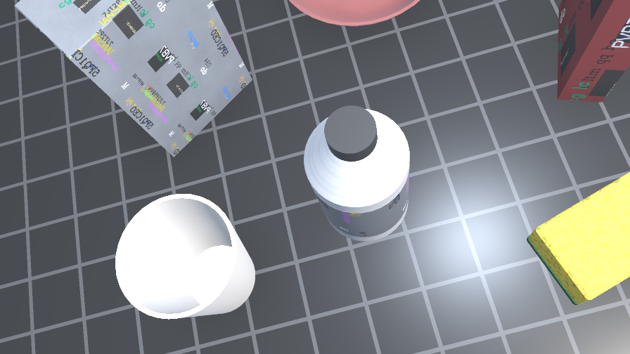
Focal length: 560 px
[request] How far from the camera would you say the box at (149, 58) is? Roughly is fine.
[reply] ~38 centimeters.
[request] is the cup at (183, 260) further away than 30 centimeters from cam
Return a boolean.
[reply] True
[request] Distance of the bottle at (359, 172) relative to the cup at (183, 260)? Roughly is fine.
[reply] ~18 centimeters.
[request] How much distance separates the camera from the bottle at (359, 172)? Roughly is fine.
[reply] ~33 centimeters.
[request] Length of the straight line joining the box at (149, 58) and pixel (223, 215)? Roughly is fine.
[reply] ~12 centimeters.
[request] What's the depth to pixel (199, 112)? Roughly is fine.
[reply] ~47 centimeters.
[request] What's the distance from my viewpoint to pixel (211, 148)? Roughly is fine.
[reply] ~48 centimeters.
